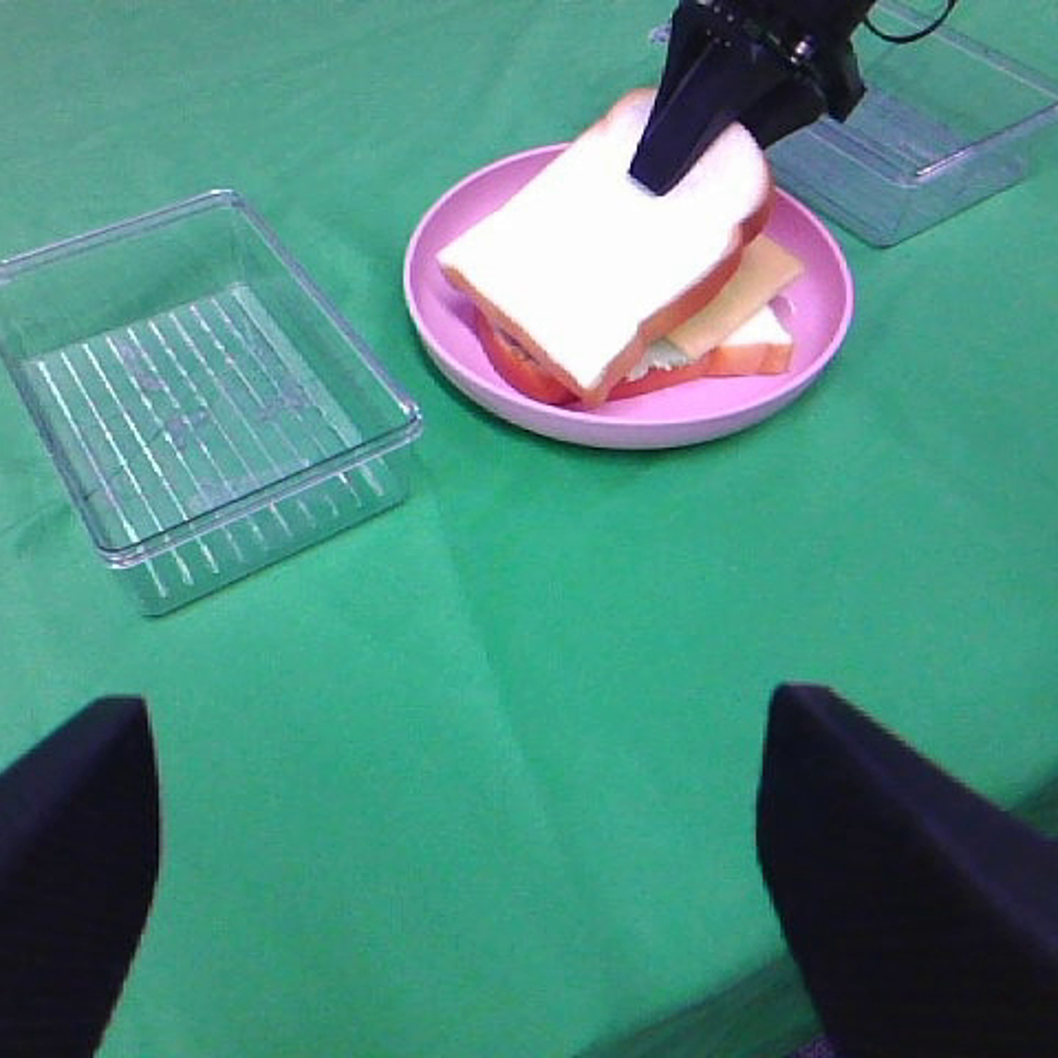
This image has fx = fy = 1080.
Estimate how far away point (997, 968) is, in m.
0.075
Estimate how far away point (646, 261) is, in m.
0.466
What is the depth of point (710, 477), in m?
0.472
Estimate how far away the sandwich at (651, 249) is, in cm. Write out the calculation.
Real size ≈ 13.2 cm
Edges: (475, 305), (769, 212)
Apparent size = sqrt((769 - 475)^2 + (305 - 212)^2) = 308 px
Distance = focal length * real size / apparent size = 1080 * 13.2 / 308 = 46.3 cm
